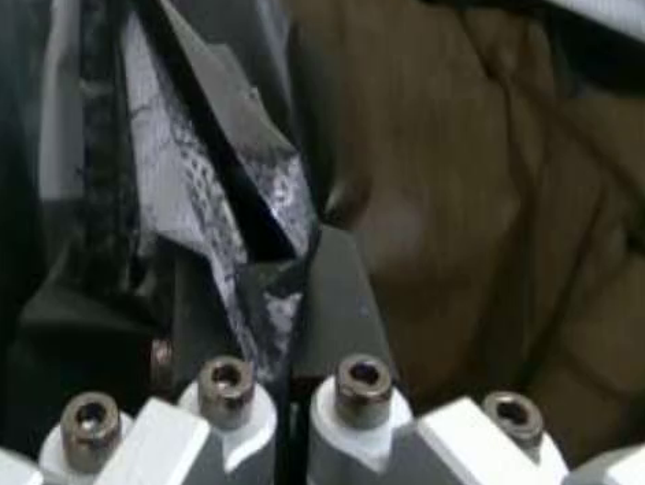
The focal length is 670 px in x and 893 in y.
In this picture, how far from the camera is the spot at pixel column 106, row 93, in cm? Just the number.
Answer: 14.2
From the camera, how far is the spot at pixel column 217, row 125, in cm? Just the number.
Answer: 13.6
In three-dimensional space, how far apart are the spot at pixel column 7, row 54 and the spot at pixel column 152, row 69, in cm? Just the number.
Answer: 18.3
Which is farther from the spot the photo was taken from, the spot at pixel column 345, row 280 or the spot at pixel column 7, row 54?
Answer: spot at pixel column 7, row 54
